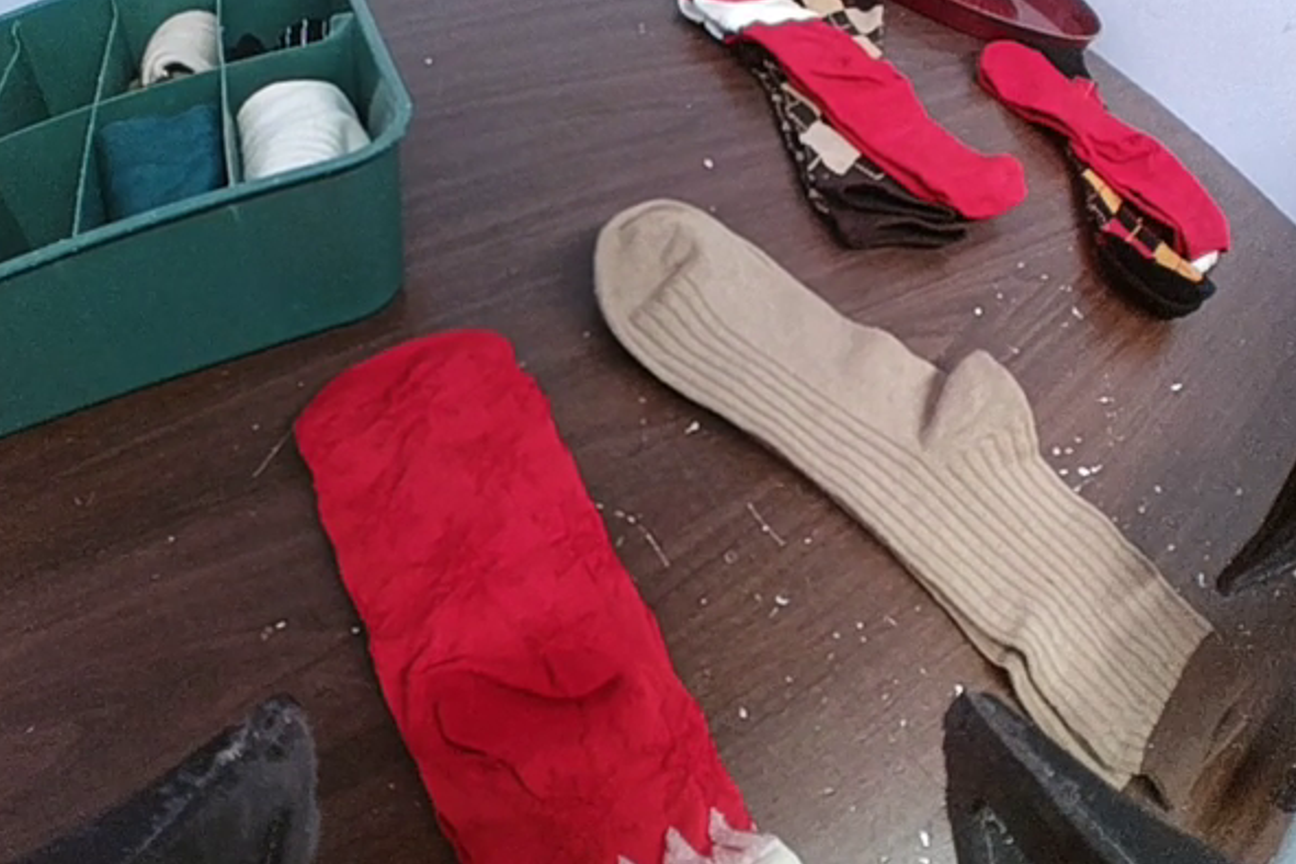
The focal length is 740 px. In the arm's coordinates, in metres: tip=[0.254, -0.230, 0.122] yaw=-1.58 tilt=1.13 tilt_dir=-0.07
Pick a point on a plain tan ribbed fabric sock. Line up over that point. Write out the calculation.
Plain tan ribbed fabric sock: pixel (922, 450)
Going straight down, the gripper lands at: (588, 810)
Gap right in the image ≈ 0.120 m
Gap up in the image ≈ 0.123 m
Image right, in the arm's axes = (cos(yaw), sin(yaw)) = (cos(-1.58), sin(-1.58)) = (-0.009, -1.000)
Image up, in the arm's axes = (-sin(yaw), cos(yaw)) = (1.000, -0.009)
Move = gap right * image right + gap up * image up = 0.120 * (-0.009, -1.000) + 0.123 * (1.000, -0.009) = (0.122, -0.121) m
Target = tip + move = (0.254, -0.230) + (0.122, -0.121) = (0.376, -0.351) m
Length of the move = sqrt(0.122^2 + (-0.121)^2) = 0.172 m
Lined up before moving (within 0.02 m)? 0.172 >= 0.02, so no
